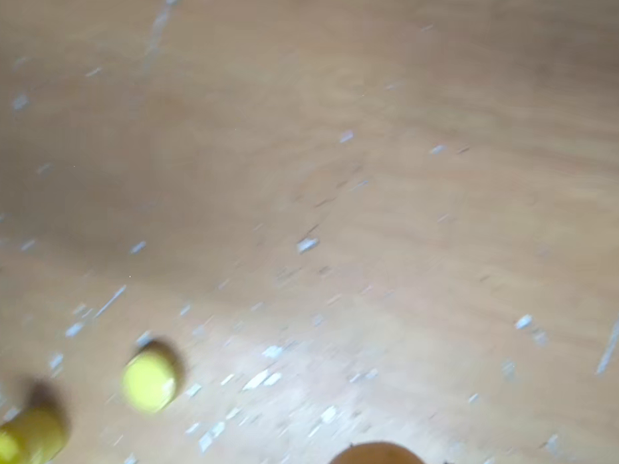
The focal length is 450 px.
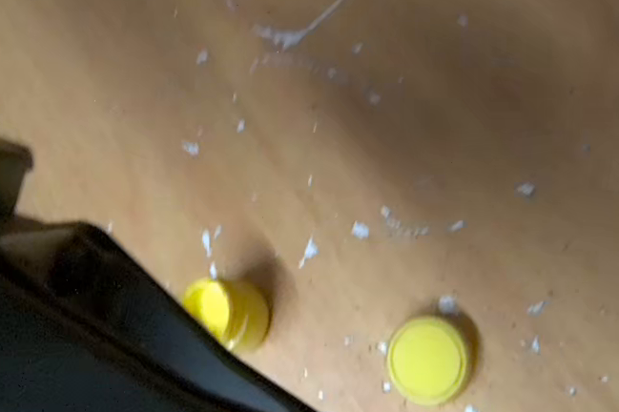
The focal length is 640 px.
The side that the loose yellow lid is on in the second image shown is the right.
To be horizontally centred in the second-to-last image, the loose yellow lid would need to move right.
